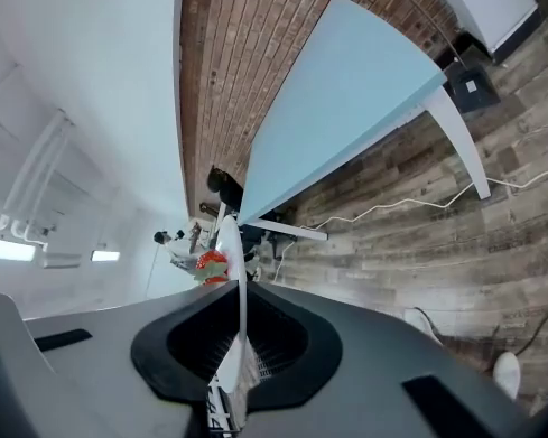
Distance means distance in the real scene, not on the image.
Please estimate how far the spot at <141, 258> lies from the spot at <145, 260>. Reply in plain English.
About 0.09 m, straight-line.

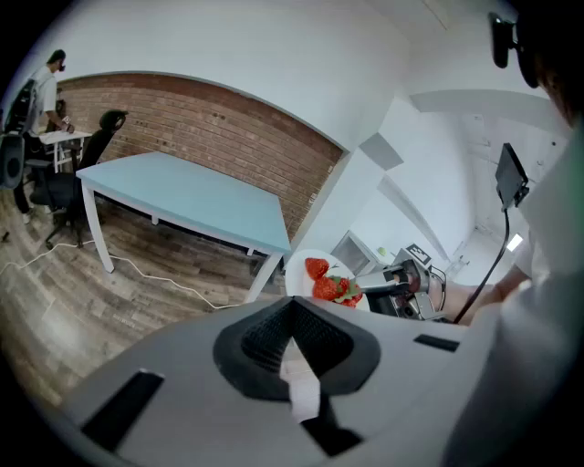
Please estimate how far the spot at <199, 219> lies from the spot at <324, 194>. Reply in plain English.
About 1.05 m, straight-line.

